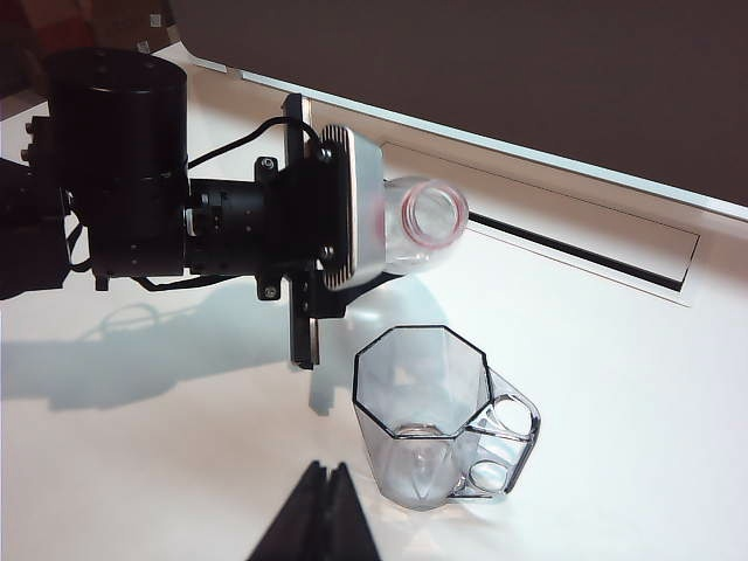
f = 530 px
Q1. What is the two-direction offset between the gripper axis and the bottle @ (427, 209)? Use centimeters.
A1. 2.8 cm to the right, 2.7 cm down

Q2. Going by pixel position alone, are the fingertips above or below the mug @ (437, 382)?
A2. below

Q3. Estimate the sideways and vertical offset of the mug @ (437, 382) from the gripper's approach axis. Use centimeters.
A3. 4.2 cm to the right, 15.9 cm down

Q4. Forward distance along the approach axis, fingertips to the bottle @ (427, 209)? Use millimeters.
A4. 181 mm

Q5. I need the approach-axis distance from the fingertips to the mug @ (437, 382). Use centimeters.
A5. 20.1 cm

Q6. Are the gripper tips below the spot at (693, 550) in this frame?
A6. no

